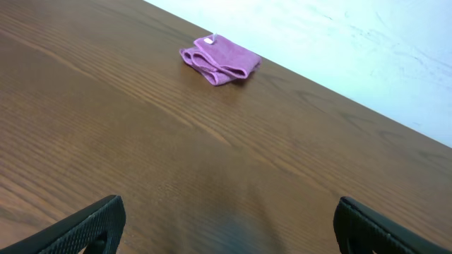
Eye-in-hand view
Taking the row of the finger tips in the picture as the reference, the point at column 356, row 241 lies below it.
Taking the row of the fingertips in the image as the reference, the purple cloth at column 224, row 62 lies above it.
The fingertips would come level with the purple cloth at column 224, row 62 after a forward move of 36.6 centimeters.
